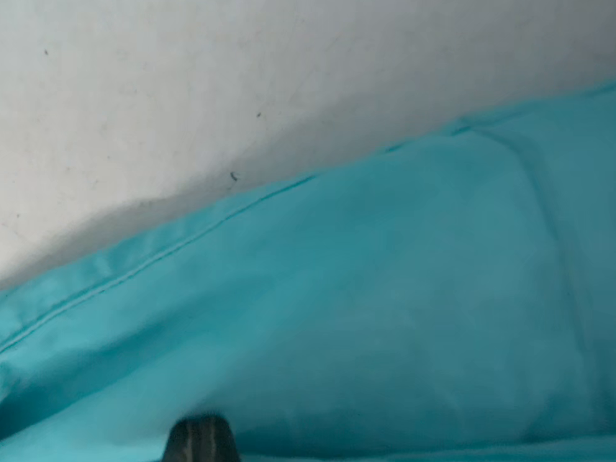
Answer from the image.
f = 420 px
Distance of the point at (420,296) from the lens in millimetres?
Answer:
107
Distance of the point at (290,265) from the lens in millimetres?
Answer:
102
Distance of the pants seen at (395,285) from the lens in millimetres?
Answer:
106
